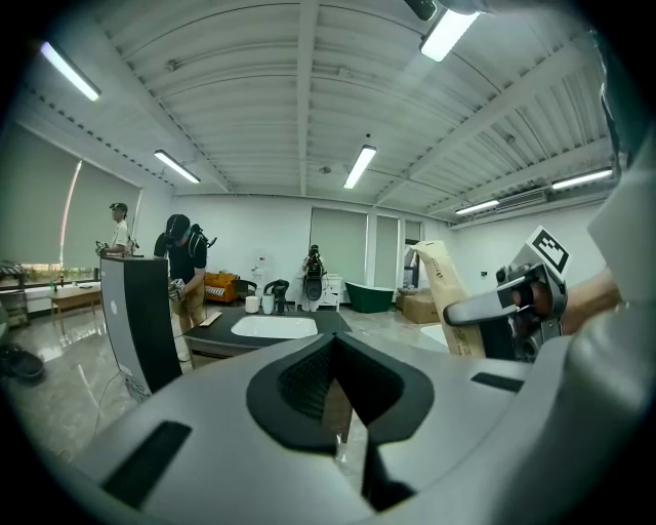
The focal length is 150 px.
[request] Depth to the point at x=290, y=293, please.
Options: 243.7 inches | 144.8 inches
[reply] 144.8 inches
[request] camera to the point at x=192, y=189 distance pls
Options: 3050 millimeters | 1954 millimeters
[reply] 3050 millimeters
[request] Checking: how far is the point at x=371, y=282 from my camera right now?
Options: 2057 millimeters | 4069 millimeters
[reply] 4069 millimeters
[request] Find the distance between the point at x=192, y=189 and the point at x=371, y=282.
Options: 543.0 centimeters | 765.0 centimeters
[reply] 543.0 centimeters
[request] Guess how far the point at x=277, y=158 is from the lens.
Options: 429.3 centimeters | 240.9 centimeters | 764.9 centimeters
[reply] 240.9 centimeters
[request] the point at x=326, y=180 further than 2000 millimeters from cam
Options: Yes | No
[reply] Yes
